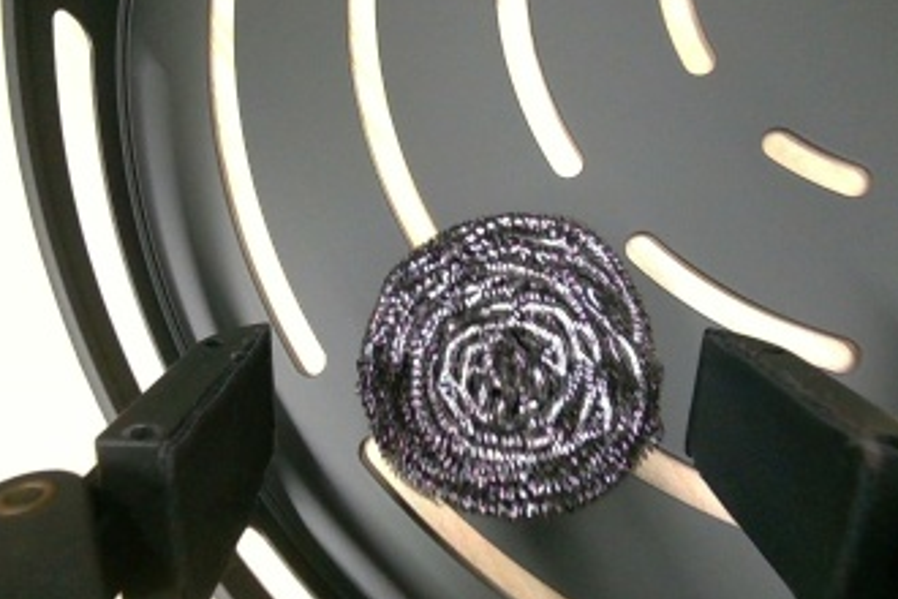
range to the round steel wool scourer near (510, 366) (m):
0.10
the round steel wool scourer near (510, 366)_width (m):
0.05
